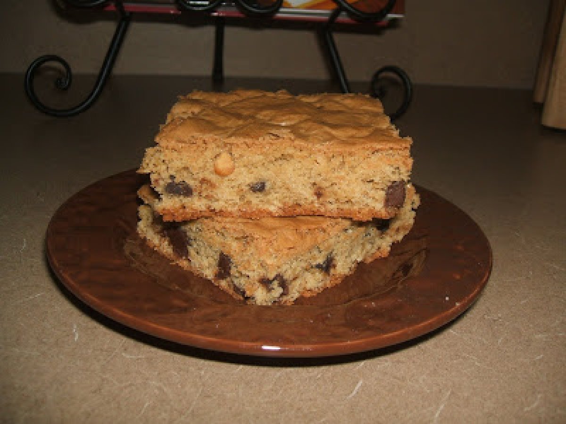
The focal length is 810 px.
direct distance the bottom dessert bar seen at (x=273, y=248)–the stacked dessert bar seen at (x=275, y=189) ... 4 cm.
length of the bottom dessert bar seen at (x=273, y=248) ... 9 cm.
width of the stacked dessert bar seen at (x=275, y=189) ... 8 cm.
the bottom dessert bar seen at (x=273, y=248) z distance from camera ... 27 cm.
nearest pick (the scrolled metal leg seen at (x=69, y=74), the stacked dessert bar seen at (x=275, y=189)) ... The stacked dessert bar.
